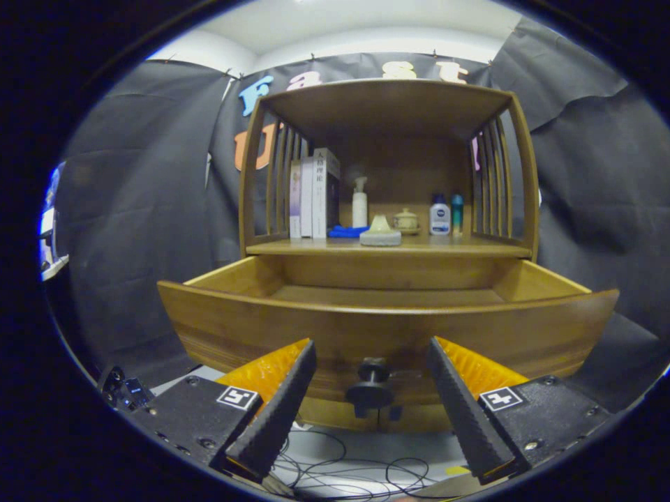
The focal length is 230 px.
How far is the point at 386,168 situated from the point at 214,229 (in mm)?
984

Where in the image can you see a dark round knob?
(370, 387)

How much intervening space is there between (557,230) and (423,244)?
79.4 cm

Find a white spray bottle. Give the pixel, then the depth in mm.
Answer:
(359, 204), 648 mm

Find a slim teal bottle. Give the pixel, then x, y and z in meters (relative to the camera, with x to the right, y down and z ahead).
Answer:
(457, 213), at (0.368, -0.137, 0.604)

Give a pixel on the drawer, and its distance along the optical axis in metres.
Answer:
(384,328), 0.139 metres

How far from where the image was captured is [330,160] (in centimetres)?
58.5

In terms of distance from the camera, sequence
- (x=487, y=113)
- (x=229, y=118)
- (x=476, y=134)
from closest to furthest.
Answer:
1. (x=487, y=113)
2. (x=476, y=134)
3. (x=229, y=118)

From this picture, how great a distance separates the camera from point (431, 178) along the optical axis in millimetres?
626

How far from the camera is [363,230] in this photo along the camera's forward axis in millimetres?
581

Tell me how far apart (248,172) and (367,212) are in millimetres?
379

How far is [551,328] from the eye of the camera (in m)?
0.11

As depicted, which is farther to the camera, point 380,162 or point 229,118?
point 229,118

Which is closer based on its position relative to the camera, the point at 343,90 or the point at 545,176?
the point at 343,90

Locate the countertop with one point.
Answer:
(482,245)

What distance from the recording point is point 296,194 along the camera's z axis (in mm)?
583

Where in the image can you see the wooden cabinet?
(388,174)

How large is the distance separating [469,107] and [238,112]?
1388 mm

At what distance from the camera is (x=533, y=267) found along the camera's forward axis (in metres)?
0.25

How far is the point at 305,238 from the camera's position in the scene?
0.58 m

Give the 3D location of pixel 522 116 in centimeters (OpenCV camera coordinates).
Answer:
(34.5, -32.0, 23.6)

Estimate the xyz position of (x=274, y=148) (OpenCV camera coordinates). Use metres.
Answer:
(-0.167, -0.297, 0.504)

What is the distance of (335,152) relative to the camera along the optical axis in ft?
2.28
